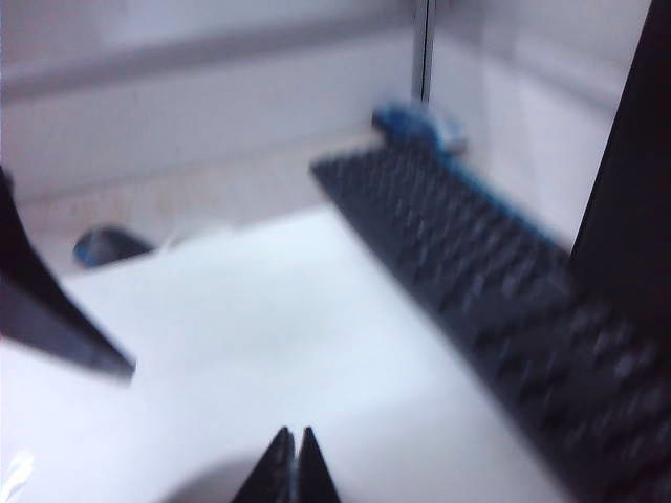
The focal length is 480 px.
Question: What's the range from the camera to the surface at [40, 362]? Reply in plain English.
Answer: Roughly 34.9 centimetres.

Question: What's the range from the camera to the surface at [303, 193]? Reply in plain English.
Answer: Roughly 61.3 centimetres.

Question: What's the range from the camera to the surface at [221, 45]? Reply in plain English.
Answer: Roughly 60.4 centimetres.

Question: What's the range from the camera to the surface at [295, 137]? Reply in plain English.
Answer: Roughly 71.0 centimetres.

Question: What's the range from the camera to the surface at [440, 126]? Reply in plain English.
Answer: Roughly 68.0 centimetres.

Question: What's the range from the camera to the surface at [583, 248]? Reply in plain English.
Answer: Roughly 26.5 centimetres.

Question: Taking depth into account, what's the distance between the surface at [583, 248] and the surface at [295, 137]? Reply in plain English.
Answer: They're about 51.7 centimetres apart.

